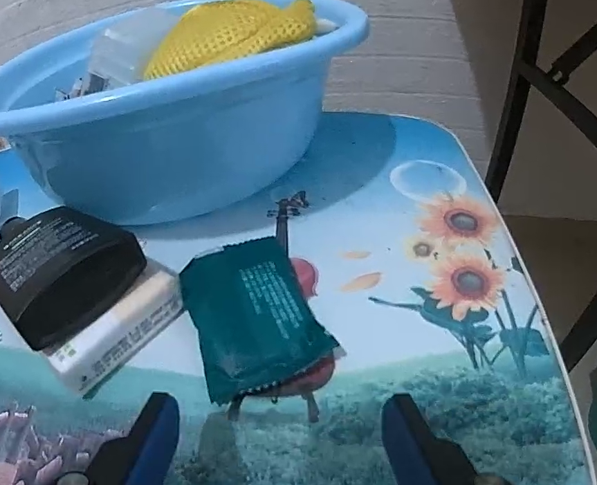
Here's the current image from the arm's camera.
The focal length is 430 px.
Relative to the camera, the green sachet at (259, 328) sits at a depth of 6.5 inches.
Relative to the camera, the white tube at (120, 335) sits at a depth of 6.1 inches.
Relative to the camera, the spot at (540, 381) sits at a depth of 5.8 inches.
